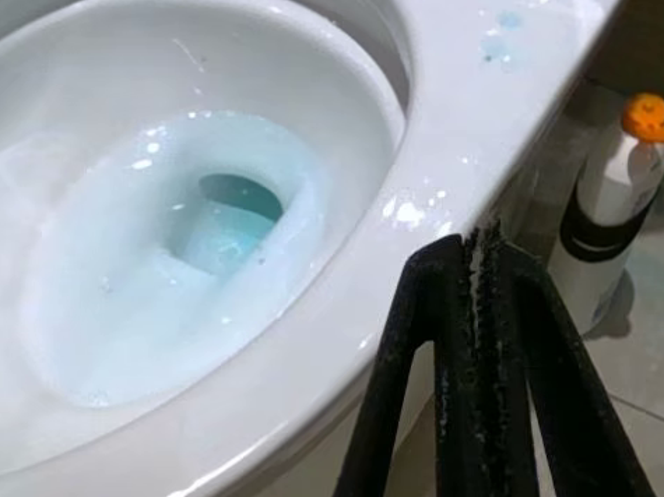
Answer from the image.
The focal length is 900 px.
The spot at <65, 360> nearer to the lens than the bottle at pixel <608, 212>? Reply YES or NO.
YES
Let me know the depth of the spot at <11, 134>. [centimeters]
57.6 centimeters, roughly.
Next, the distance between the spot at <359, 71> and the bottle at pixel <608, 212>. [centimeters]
That's roughly 23.3 centimeters.
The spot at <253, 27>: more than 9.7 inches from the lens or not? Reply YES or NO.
YES
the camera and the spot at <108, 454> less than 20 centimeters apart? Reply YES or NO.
NO
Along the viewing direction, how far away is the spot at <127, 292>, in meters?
About 0.590 meters.
